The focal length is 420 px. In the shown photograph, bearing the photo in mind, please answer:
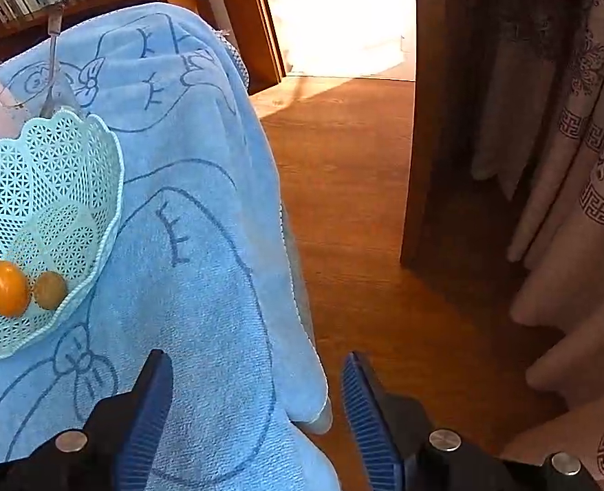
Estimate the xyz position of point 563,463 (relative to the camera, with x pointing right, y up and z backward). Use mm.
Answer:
(57, -45, -68)

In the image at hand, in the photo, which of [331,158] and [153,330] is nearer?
[153,330]

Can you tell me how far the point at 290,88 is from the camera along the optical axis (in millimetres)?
1470

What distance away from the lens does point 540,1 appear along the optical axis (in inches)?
24.21

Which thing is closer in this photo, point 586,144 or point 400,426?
point 400,426

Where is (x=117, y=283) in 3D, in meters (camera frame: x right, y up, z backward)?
(-0.123, -0.026, -0.265)

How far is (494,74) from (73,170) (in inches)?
33.22

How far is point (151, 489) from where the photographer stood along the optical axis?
198 millimetres

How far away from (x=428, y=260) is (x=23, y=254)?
888mm

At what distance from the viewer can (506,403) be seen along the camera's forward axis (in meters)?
0.79

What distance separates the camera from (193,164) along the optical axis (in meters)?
0.29

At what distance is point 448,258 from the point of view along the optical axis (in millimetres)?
997

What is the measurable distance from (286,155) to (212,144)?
39.25 inches

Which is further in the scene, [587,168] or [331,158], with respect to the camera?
[331,158]

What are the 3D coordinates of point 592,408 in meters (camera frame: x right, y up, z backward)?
(0.412, -0.218, -0.454)

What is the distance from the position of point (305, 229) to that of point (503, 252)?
0.52 meters

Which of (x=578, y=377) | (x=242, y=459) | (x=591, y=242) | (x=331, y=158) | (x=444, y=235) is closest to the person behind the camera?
(x=242, y=459)

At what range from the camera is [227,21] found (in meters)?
1.29

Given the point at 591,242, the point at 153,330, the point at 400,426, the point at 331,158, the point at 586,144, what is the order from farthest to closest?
the point at 331,158 > the point at 586,144 > the point at 591,242 > the point at 153,330 > the point at 400,426

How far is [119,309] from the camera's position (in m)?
0.26

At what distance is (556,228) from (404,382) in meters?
0.46

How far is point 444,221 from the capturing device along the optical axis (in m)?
1.05

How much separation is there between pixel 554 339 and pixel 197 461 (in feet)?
3.00
